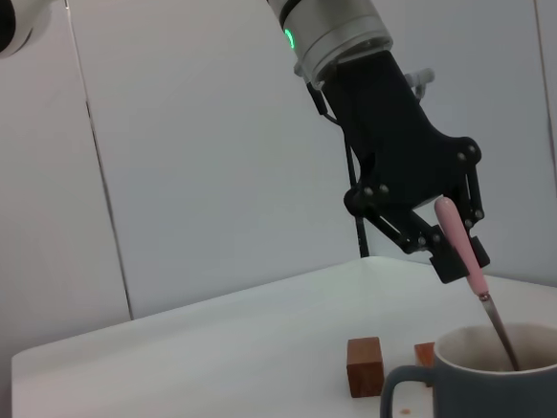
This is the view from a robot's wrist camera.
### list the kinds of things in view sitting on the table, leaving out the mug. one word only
blocks

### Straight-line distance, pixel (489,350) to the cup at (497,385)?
0.059m

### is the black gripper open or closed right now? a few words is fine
closed on a pink handle

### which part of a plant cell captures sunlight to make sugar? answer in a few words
the chloroplast

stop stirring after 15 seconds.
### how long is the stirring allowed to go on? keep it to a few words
15 seconds

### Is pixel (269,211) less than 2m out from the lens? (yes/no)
Yes

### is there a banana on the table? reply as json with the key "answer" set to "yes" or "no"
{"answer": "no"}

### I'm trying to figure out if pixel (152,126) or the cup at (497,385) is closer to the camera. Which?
The cup at (497,385)

